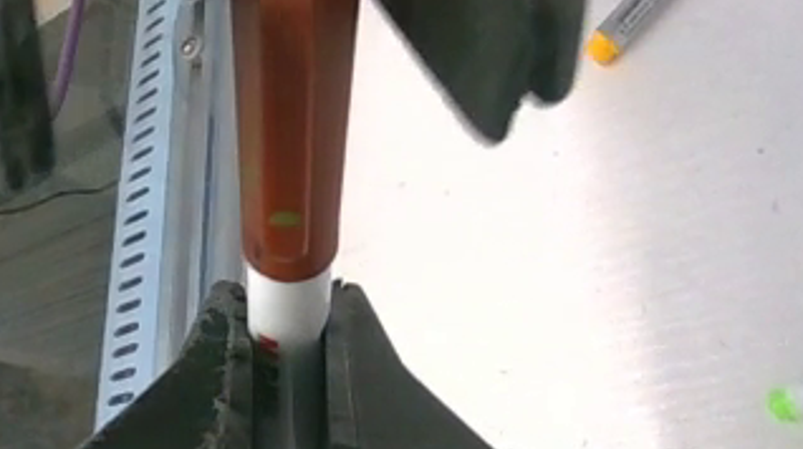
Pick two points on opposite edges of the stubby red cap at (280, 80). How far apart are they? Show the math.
True span ≈ 1.1 cm
Endpoints: (238, 80), (349, 80)
Span in pixels = 349 - 238 = 111 px
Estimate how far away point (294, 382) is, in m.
0.121
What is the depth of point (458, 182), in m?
0.341
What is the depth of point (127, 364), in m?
0.432
